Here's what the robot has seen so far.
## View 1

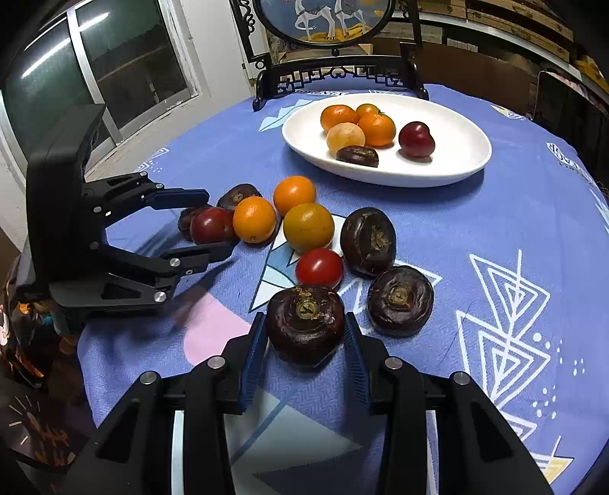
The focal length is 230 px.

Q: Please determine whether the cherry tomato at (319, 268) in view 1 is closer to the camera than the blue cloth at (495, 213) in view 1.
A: Yes.
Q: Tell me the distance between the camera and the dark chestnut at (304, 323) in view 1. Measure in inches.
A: The dark chestnut at (304, 323) in view 1 sits about 4.3 inches away.
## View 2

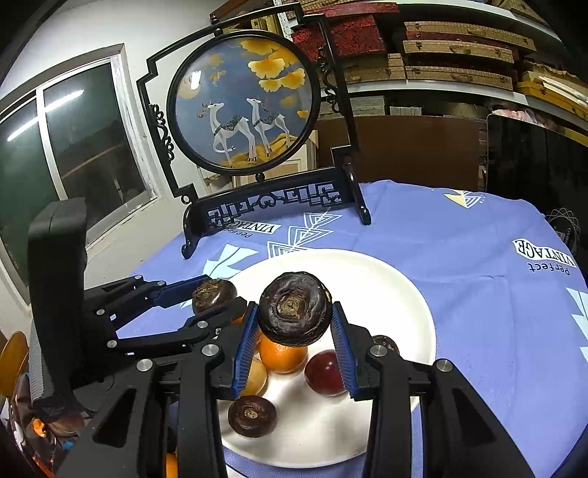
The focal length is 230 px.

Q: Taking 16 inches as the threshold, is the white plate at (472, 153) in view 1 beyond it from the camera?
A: No.
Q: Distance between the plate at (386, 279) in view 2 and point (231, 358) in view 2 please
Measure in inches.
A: The distance is about 8.3 inches.
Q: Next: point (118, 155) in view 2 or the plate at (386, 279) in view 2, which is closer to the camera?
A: It looks like the plate at (386, 279) in view 2 is nearer.
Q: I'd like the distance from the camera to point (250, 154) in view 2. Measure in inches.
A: Roughly 16.0 inches.
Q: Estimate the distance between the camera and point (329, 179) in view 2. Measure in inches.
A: Maybe 17.2 inches.
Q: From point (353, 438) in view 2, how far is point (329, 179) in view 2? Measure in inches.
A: approx 16.7 inches
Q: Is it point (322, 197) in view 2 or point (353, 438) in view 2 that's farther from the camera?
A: Point (322, 197) in view 2 is deeper.
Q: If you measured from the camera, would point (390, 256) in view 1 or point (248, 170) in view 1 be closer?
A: That would be point (390, 256) in view 1.
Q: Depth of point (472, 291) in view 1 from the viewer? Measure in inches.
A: It's roughly 5.2 inches from the lens.
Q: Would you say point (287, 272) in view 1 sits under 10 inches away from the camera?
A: Yes.
